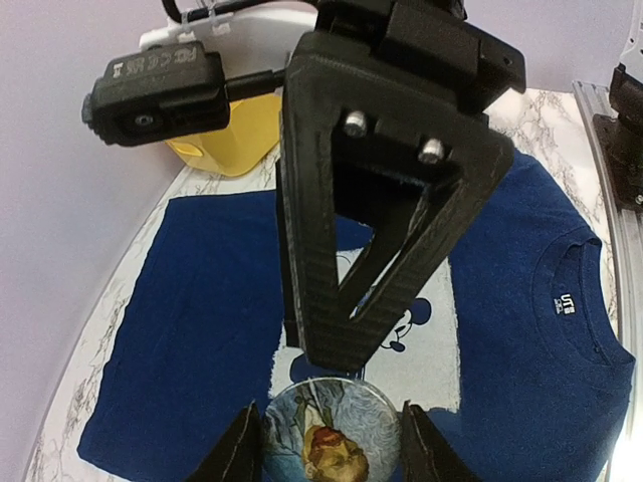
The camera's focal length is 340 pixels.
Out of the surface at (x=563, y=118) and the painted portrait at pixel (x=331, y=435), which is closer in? The painted portrait at pixel (x=331, y=435).
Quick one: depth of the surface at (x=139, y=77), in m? 0.091m.
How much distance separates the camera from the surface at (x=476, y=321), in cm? 29.9cm.
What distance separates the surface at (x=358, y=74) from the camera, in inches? 3.0in.
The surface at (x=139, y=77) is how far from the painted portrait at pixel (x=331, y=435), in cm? 12.7cm.
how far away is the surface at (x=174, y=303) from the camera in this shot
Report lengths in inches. 16.6in.
